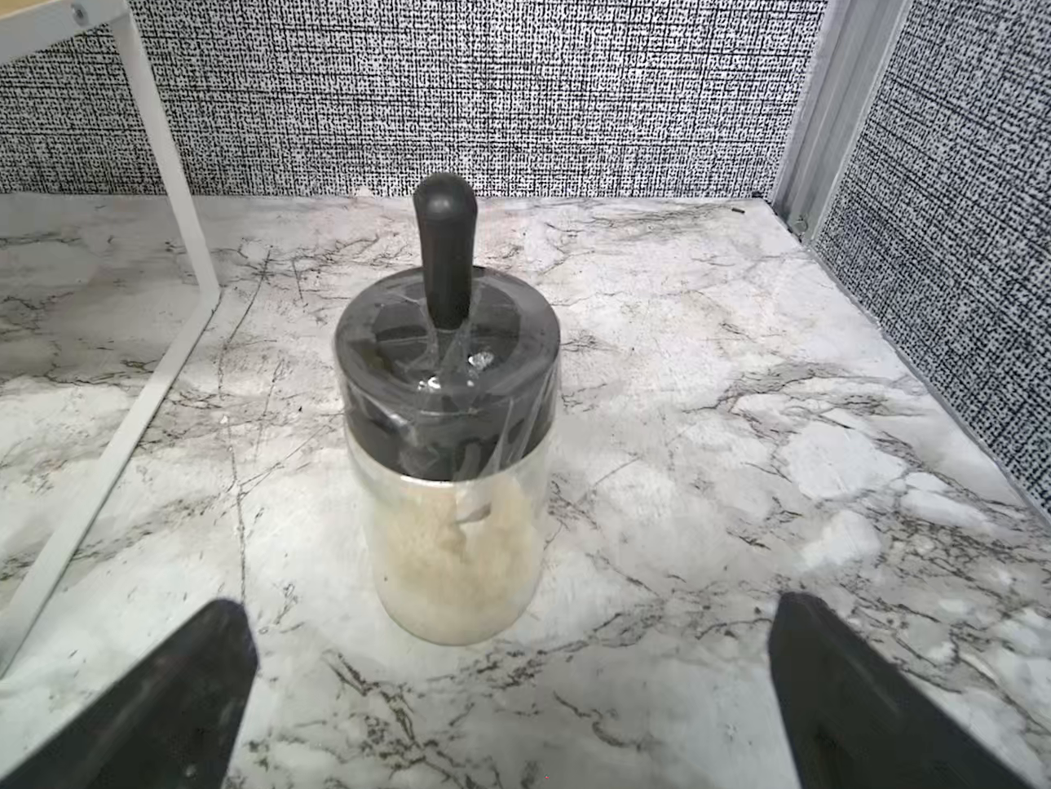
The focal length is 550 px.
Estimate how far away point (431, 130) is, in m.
0.469
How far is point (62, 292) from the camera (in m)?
0.346
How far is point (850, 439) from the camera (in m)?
0.271
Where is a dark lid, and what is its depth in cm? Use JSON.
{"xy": [446, 334], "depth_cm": 14.3}
